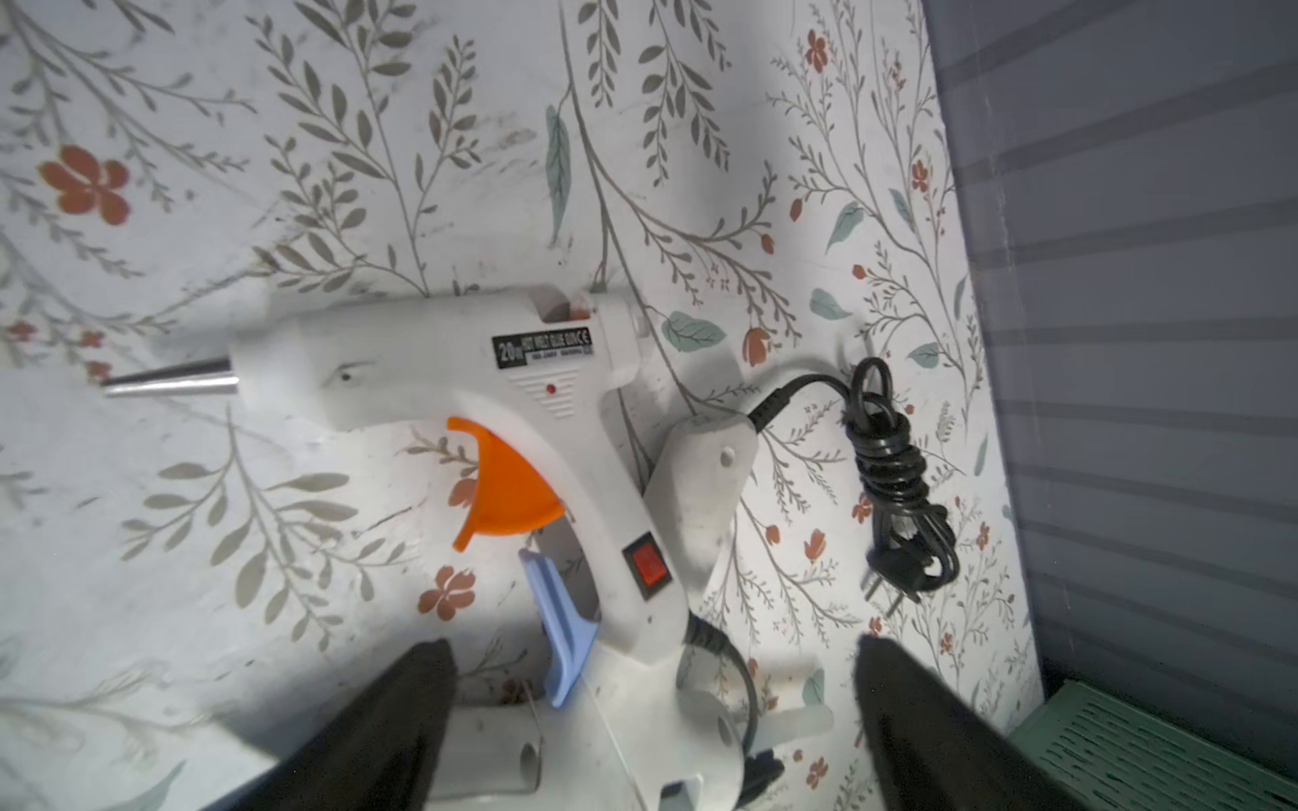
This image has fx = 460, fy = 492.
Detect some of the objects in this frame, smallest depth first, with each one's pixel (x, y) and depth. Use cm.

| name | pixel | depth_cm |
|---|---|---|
| white glue gun | [616, 730] | 13.7 |
| green plastic basket | [1111, 753] | 36.5 |

